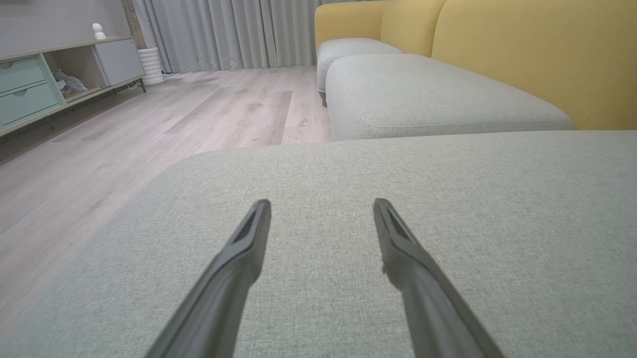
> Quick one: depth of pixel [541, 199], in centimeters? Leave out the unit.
25.7
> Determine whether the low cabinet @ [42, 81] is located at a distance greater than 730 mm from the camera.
yes
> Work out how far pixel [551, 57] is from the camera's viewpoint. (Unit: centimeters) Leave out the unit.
71.2
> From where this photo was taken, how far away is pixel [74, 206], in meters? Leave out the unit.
0.950
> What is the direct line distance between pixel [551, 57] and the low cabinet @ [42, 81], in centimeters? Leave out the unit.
246.0
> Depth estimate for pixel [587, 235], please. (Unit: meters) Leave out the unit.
0.213
